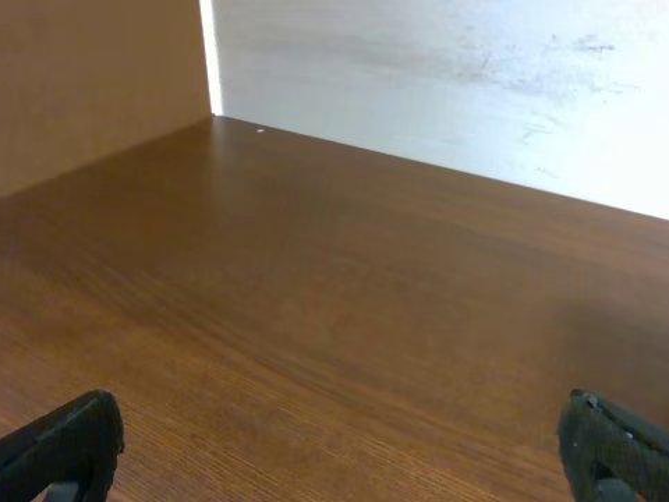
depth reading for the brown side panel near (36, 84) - 19.5 inches.
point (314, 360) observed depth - 12.4 inches.
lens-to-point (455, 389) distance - 11.6 inches.
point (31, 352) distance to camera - 12.2 inches.
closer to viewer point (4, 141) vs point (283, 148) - Point (4, 141).
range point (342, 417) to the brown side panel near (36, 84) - 19.1 inches.
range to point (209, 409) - 10.8 inches.
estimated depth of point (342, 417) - 10.7 inches.
